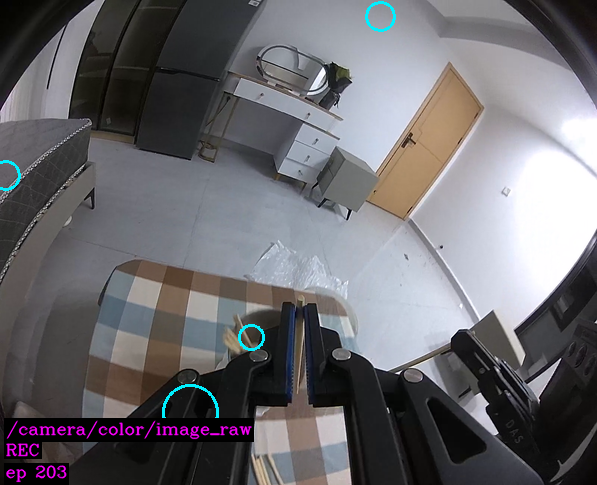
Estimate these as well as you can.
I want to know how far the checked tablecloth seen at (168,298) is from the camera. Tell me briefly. Roughly 39.7 cm.
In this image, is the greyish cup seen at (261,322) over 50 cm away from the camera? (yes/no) no
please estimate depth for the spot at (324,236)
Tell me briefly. Close to 160.5 cm.
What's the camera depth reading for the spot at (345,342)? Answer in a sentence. The camera is 53.2 cm from the spot at (345,342).
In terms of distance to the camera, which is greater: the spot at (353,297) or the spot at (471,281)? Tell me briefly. Probably the spot at (471,281).
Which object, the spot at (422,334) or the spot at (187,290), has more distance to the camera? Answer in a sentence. The spot at (422,334) is deeper.
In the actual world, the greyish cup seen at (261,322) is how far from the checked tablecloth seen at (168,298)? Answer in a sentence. It's about 23.9 cm.
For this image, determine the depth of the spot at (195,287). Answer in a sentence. It's 44.9 cm away.
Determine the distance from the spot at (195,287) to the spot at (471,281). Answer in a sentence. It's about 279.6 cm.
